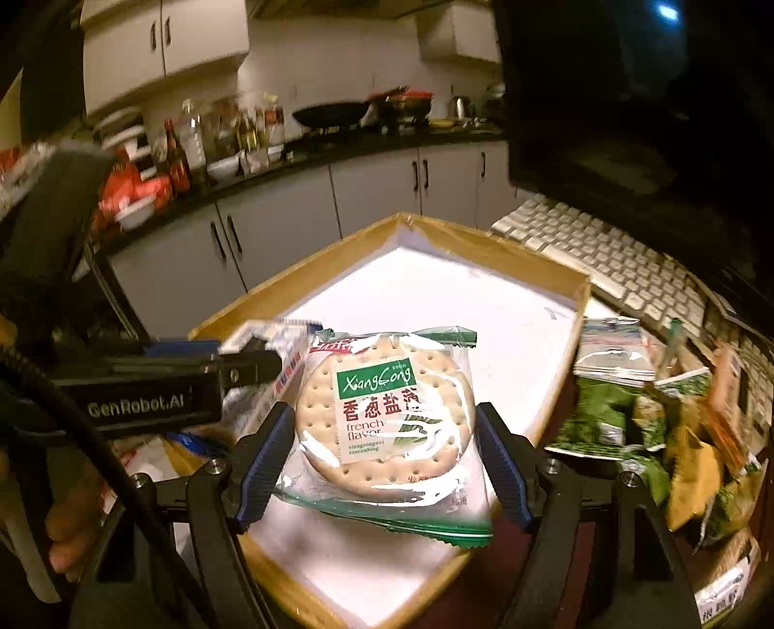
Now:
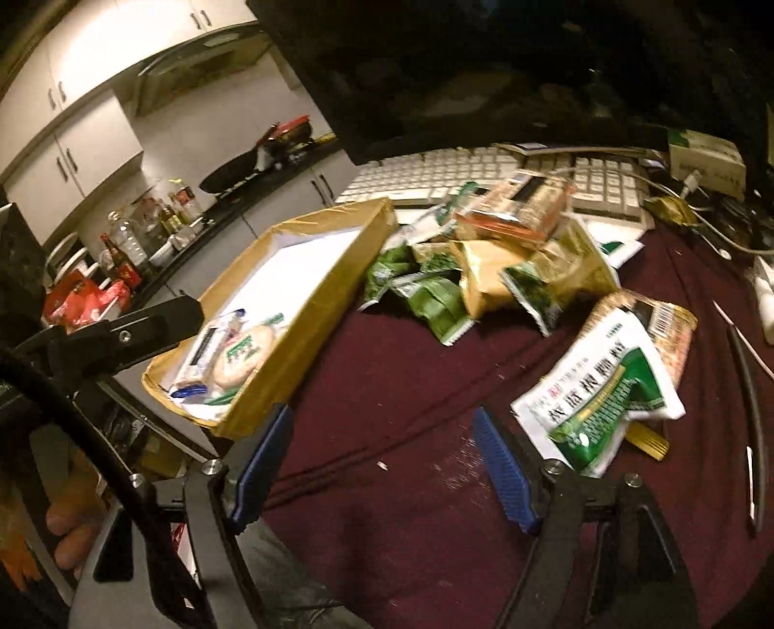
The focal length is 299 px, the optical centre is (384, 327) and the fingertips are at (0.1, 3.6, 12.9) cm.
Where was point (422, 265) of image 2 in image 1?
[644, 433]
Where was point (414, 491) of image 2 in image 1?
out of view
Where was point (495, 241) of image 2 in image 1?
[715, 449]
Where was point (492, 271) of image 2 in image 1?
[706, 490]
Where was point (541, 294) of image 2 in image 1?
[718, 524]
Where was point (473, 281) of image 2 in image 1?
[692, 497]
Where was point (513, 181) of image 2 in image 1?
[729, 363]
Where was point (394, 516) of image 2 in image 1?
out of view
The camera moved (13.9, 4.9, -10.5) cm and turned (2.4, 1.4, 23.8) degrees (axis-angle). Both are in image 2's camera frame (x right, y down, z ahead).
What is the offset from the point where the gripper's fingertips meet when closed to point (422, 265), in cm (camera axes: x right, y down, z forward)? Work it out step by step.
Match in image 1: (644, 433)
Lens distortion: too large to triangulate
Depth by eye ≈ 22.5 cm
Right of the camera = (x - centre x) · depth / focal length = (422 - 384) · 22.5 / 299 = 2.9 cm
Down from the camera = (y - centre y) · depth / focal length = (265 - 327) · 22.5 / 299 = -4.7 cm
Offset = (right, down, depth) - fingertips = (2.9, -4.7, 22.5) - (0.1, 3.6, 12.9) = (2.8, -8.3, 9.6) cm
Between the fingers? no
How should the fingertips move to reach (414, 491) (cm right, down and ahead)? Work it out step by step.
Match in image 1: out of view, so can't triangulate
Depth by eye ≈ 13.1 cm
Right of the camera ≈ 1.5 cm
Down from the camera ≈ 8.1 cm
Offset = (right, down, depth) - fingertips = (1.5, 8.1, 13.1) - (0.1, 3.6, 12.9) = (1.4, 4.5, 0.2) cm
Between the fingers? no
